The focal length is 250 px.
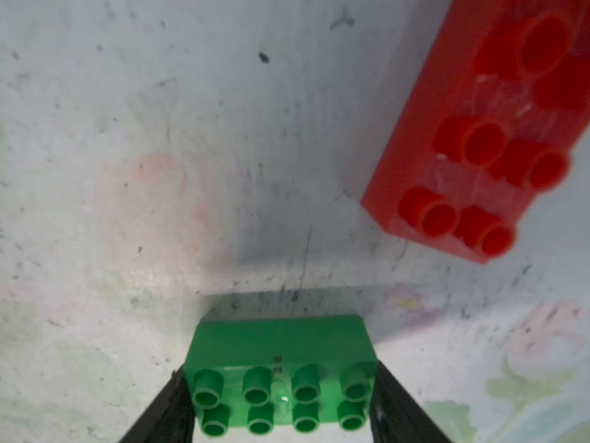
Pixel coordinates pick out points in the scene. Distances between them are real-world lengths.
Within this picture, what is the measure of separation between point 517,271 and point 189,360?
0.12 m

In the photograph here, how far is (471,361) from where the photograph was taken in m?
0.11

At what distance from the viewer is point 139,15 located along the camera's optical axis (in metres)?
0.06

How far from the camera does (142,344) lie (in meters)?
0.10

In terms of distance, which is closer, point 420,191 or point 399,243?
point 420,191

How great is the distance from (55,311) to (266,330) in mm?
82

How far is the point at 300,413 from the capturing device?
8.2cm

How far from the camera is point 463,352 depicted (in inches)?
4.34

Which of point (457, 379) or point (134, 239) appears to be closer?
point (134, 239)

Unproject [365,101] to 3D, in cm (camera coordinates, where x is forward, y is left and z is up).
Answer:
(7.0, -1.9, 3.0)

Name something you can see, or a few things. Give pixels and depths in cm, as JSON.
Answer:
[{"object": "green brick", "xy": [282, 345], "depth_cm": 8.3}, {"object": "red brick", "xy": [473, 153], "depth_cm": 5.7}]

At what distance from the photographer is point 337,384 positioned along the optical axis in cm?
8.3

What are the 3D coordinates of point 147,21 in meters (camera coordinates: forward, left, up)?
(0.059, 0.036, 0.045)

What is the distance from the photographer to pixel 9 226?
2.92 inches

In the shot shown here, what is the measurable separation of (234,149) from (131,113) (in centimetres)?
2.9

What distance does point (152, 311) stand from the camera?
91 mm

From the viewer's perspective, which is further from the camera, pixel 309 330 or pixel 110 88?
pixel 309 330

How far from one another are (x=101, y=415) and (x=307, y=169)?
0.484 ft
